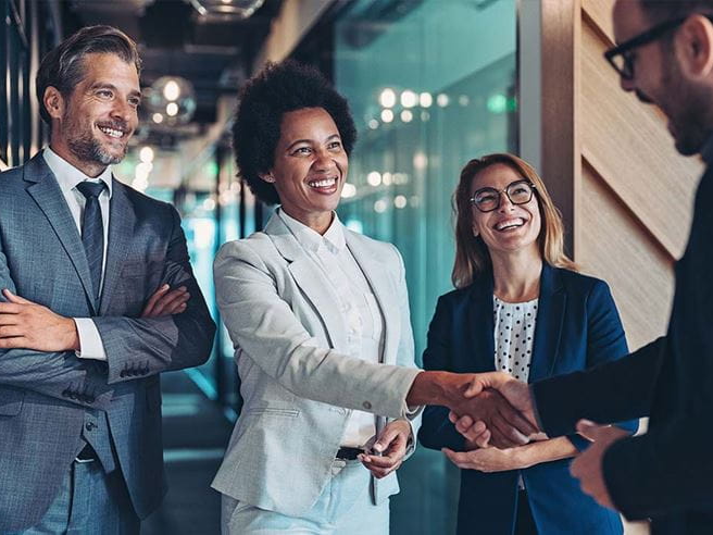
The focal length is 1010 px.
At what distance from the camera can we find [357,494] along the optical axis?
8.28 ft

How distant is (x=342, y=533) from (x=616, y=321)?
3.02ft

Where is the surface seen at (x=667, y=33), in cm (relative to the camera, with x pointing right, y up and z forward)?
(45, 34, 147)

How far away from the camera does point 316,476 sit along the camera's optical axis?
2424mm

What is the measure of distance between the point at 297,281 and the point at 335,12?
14.2 feet

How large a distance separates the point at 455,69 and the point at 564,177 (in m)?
1.57

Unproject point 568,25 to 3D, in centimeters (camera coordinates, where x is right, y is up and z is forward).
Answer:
(69, 79, 327)

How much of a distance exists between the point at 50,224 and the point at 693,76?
175 centimetres

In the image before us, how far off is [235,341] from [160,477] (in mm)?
490

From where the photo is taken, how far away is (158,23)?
1070 centimetres

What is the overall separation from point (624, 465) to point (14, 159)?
386 centimetres

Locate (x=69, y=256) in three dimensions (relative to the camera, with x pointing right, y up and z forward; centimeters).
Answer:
(-74, 3, 262)

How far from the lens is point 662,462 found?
1381 millimetres

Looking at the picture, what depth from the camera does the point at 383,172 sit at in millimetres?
5670

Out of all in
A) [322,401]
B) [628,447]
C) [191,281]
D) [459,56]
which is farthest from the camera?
[459,56]

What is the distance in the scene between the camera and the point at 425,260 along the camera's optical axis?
5015 mm

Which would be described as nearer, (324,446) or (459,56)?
(324,446)

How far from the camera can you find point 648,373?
6.17 ft

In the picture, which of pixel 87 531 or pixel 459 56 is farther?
pixel 459 56

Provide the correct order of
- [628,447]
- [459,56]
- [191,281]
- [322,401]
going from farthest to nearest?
[459,56]
[191,281]
[322,401]
[628,447]

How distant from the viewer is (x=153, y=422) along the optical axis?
278 cm

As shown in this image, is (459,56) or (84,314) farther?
(459,56)

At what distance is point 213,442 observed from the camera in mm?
9772
